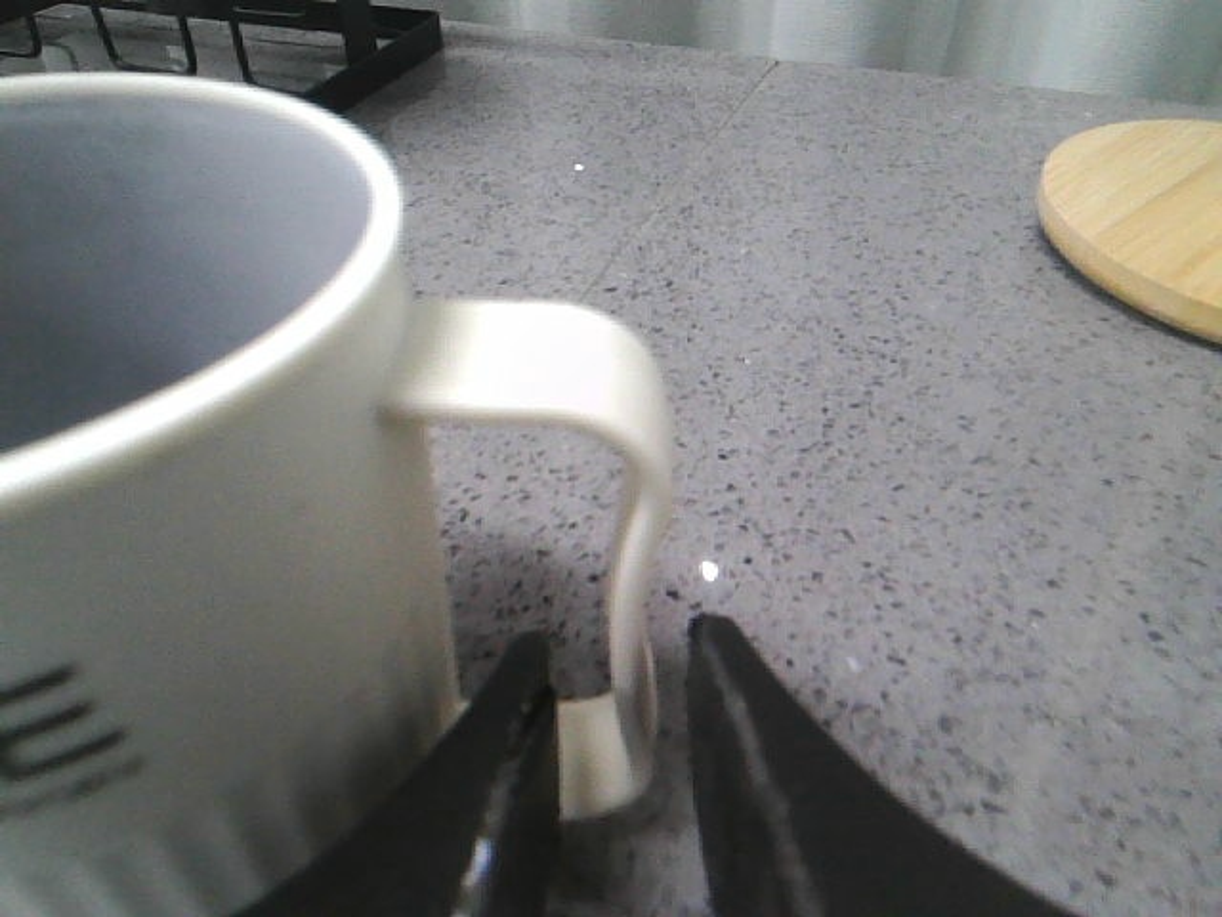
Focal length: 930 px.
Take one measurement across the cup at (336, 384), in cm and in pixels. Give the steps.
Physical size ≈ 7.0 cm
Opposite edges: (336, 117), (336, 837)
Size in pixels = 837 − 117 = 720 px
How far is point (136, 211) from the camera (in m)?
0.109
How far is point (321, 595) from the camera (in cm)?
7.6
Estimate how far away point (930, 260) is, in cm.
27.6
